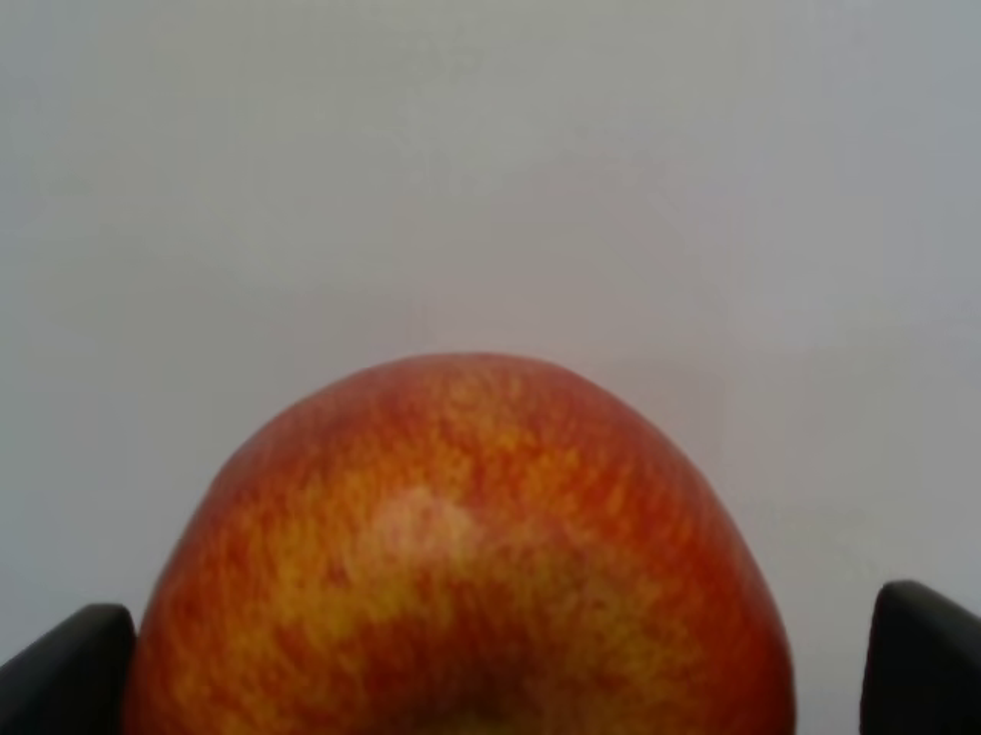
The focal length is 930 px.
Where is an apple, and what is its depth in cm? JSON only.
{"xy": [457, 544], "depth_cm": 9.0}
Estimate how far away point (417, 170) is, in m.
0.14
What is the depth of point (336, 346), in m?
0.15
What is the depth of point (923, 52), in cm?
13.1
